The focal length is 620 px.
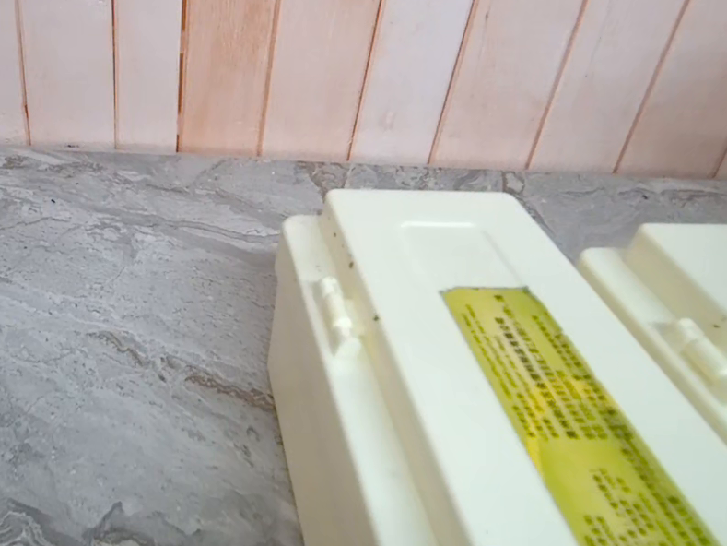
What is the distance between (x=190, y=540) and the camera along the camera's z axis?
21.8 centimetres

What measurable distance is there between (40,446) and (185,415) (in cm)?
6.2

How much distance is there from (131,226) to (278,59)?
0.580 ft

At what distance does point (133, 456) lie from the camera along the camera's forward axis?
0.773 ft

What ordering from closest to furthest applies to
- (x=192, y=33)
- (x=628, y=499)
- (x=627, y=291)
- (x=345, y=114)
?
(x=628, y=499), (x=627, y=291), (x=192, y=33), (x=345, y=114)

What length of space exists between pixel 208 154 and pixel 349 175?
0.326ft

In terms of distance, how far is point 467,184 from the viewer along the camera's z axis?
0.470 m

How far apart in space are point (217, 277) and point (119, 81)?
0.194 meters

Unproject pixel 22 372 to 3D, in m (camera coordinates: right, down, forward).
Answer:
(-0.150, 0.043, 0.250)

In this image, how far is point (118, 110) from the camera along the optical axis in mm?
439

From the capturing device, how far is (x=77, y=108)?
43.0 cm

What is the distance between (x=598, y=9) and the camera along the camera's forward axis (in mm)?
500

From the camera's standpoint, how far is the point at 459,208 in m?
0.248

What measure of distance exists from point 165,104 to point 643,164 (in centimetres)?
37.8

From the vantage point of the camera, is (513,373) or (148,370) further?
(148,370)

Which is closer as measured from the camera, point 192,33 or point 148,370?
point 148,370

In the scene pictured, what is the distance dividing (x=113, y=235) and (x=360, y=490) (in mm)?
235

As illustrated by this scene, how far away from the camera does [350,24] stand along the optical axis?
455mm

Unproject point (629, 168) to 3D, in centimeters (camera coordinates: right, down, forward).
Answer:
(19.6, -7.9, 57.6)

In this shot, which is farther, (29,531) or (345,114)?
(345,114)

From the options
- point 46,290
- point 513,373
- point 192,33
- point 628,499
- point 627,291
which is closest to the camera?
point 628,499

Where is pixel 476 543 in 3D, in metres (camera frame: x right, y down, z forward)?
(0.021, 0.052, 0.146)

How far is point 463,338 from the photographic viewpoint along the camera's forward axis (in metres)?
0.195
